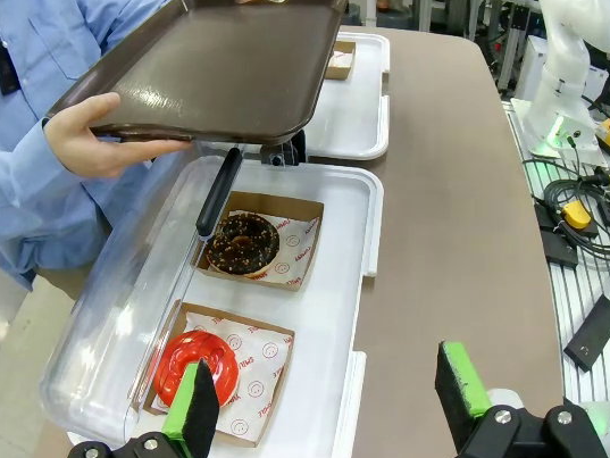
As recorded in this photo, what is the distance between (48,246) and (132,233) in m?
0.15

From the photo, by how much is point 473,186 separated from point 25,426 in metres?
1.59

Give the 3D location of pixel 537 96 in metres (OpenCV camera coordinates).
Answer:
(0.610, -0.349, 0.924)

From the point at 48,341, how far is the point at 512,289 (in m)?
1.59

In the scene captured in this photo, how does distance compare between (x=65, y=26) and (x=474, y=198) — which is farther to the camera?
(x=474, y=198)

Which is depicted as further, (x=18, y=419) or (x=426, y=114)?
(x=18, y=419)

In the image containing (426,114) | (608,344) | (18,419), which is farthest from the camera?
(18,419)

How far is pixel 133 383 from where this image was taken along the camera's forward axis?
0.39 meters

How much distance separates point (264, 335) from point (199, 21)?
447 millimetres

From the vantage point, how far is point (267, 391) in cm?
40.2

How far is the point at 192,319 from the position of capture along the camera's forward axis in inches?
17.64

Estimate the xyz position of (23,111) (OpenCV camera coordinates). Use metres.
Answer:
(-0.372, -0.161, 0.445)

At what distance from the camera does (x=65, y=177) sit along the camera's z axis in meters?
0.35

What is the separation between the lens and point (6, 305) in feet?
4.74

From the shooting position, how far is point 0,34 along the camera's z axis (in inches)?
15.39

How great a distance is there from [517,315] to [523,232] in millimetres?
161

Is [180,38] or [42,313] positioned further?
[42,313]

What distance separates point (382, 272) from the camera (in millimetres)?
528

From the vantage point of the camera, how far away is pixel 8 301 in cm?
146.0

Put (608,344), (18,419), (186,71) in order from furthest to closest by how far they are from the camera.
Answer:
(18,419)
(608,344)
(186,71)

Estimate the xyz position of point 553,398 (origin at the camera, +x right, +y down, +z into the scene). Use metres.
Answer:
(0.306, 0.201, 0.409)

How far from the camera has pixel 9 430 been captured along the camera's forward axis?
1109 millimetres

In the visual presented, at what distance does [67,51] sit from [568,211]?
0.95 meters
